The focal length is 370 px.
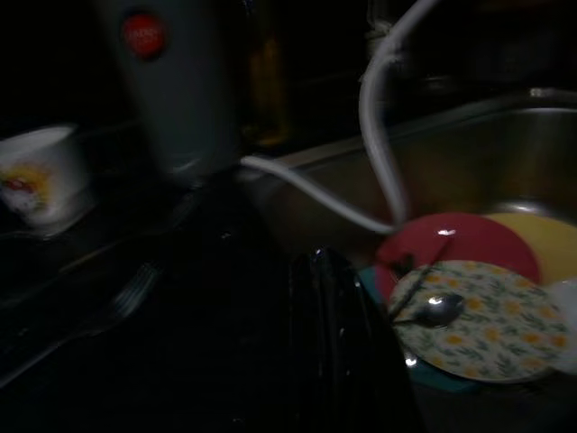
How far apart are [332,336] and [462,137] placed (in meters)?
0.567

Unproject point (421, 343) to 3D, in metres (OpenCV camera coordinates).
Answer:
(0.153, 0.150, 0.428)

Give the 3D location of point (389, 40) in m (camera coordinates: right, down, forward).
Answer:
(0.109, -0.192, 0.403)

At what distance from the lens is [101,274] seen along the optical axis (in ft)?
0.986

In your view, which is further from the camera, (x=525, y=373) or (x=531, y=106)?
(x=531, y=106)

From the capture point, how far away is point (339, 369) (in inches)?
2.67

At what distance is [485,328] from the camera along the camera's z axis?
42.6 cm

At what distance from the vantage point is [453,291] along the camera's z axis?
479mm

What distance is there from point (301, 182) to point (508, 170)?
36.7 centimetres

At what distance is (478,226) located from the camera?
0.547 meters

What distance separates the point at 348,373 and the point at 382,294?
0.472 metres

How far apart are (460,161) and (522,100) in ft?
0.459

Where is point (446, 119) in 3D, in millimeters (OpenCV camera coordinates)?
(236, -144, 553)

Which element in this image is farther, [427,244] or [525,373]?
[427,244]

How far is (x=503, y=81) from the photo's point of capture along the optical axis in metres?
0.600

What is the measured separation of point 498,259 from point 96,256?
1.628ft

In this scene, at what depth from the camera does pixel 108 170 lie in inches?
19.06

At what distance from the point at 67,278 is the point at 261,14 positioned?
34.2cm

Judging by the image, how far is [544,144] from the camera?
567 mm

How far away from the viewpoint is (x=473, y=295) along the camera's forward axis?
46.9 cm

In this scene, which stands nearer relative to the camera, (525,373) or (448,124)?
(525,373)
